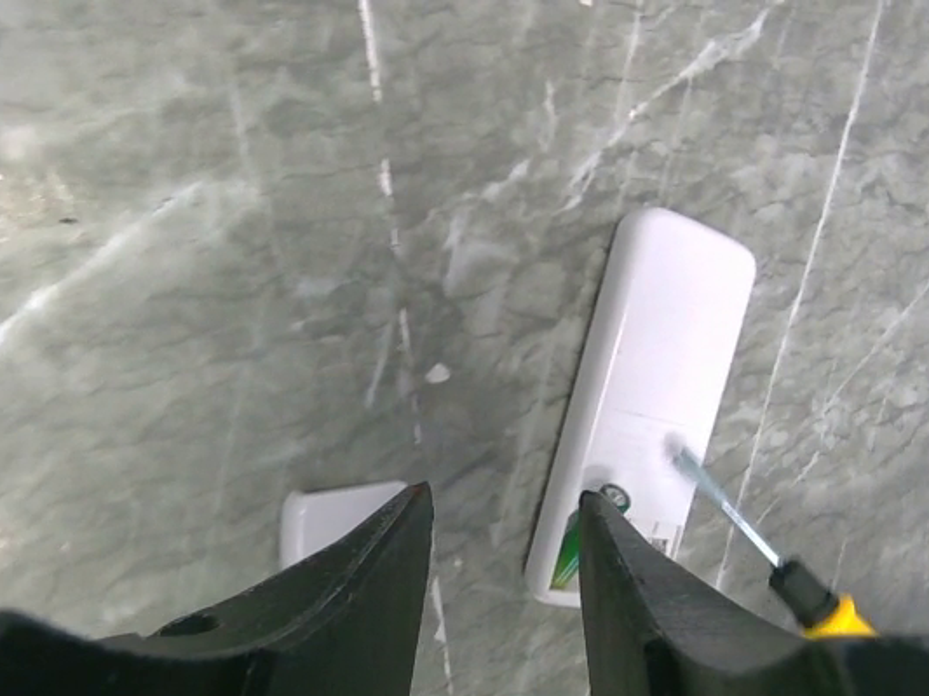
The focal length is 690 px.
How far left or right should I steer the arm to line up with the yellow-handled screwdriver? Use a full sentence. The sideways correction needed to align the end effector with the yellow-handled screwdriver is 9.4 centimeters right.
